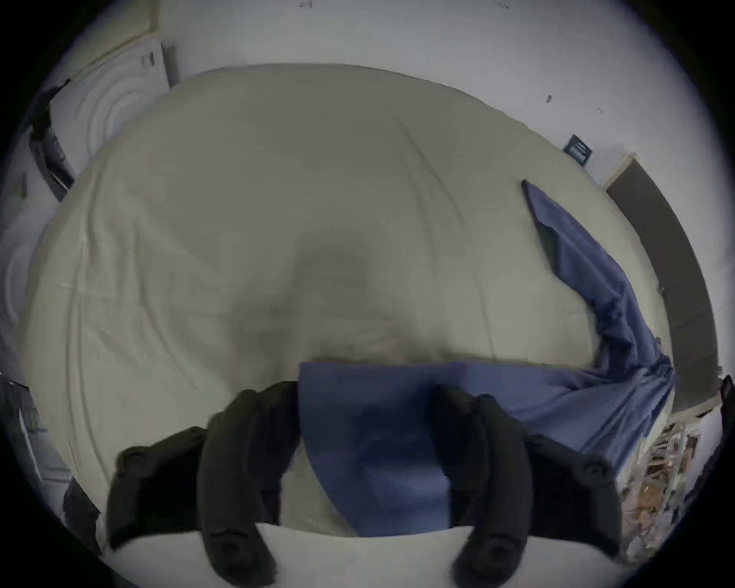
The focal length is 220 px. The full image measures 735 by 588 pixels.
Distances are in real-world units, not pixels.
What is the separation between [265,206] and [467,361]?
6.10 inches

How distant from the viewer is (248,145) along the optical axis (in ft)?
0.462

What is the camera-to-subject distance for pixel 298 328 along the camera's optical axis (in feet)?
0.332

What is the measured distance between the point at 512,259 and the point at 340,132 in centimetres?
19.0

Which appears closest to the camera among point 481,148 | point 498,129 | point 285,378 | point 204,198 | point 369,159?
point 285,378

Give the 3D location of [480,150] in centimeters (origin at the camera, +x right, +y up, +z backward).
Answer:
(14.7, 18.9, -21.8)

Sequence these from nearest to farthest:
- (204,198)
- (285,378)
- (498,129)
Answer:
(285,378) → (204,198) → (498,129)

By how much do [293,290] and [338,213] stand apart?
2.26 inches

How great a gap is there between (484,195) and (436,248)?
0.099 metres

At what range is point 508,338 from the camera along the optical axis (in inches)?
4.82

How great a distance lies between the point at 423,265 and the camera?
0.419ft

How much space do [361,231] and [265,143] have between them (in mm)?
127

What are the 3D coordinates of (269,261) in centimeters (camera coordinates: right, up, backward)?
(-5.4, 1.8, -11.0)

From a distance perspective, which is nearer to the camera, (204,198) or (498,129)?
(204,198)

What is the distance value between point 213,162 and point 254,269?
121mm

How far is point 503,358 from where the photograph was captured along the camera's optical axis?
0.117 metres

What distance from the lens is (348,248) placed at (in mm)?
122

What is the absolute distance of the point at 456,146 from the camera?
0.204 meters

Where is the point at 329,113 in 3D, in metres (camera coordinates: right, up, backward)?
(-0.043, 0.199, -0.180)

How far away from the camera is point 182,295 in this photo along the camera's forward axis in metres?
0.093

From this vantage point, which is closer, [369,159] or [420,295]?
[420,295]

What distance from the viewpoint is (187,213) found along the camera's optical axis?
0.358 ft
